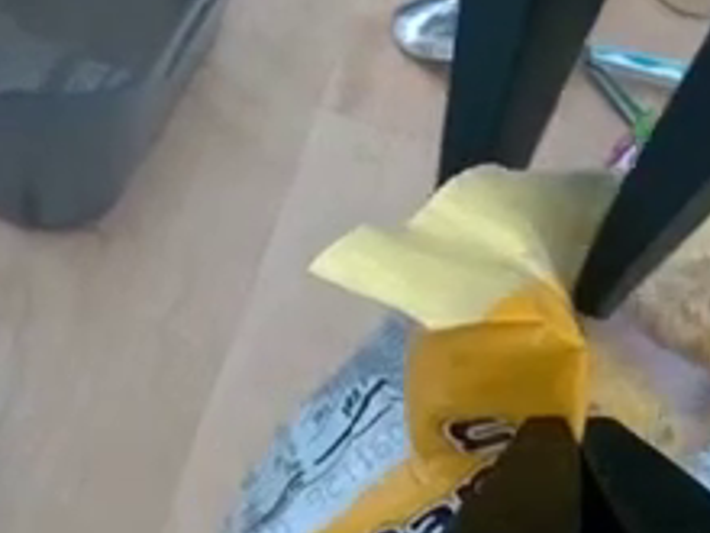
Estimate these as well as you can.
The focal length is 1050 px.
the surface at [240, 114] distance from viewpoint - 0.38 m
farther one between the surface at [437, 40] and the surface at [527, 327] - the surface at [437, 40]
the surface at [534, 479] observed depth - 0.09 m
